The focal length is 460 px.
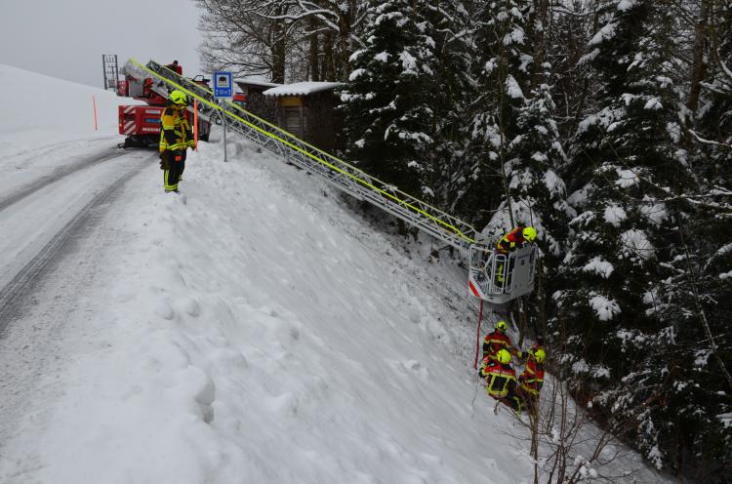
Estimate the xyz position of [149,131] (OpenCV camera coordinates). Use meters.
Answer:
(-7.27, -3.73, 15.32)

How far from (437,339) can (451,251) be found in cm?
790

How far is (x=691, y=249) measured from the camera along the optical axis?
11.9 metres

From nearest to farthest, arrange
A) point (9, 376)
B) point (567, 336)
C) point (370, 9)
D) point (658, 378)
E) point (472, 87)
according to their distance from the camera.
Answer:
point (9, 376) < point (658, 378) < point (567, 336) < point (370, 9) < point (472, 87)

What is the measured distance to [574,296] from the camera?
1362 centimetres

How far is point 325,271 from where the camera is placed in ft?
34.2

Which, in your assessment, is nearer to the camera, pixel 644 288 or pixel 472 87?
pixel 644 288

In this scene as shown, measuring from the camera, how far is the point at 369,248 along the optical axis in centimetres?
1466

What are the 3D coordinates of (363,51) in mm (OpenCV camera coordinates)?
(-86, -6741, 16094)

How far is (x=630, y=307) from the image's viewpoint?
12367 mm

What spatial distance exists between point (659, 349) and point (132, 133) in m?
16.5

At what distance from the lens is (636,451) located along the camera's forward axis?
1215 cm

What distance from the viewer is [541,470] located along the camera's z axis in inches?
302

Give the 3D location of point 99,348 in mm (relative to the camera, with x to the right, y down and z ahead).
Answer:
(-2500, 1001, 4266)

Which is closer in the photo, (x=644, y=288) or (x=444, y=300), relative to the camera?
(x=644, y=288)

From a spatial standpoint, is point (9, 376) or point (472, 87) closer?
point (9, 376)

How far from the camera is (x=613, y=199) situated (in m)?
12.7

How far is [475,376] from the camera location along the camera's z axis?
1153cm

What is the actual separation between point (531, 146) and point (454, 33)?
6950mm

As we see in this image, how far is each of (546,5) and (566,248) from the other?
8.98m

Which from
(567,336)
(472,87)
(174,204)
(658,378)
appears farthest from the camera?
(472,87)

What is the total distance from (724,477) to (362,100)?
48.0 ft

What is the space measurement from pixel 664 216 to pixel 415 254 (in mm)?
8040
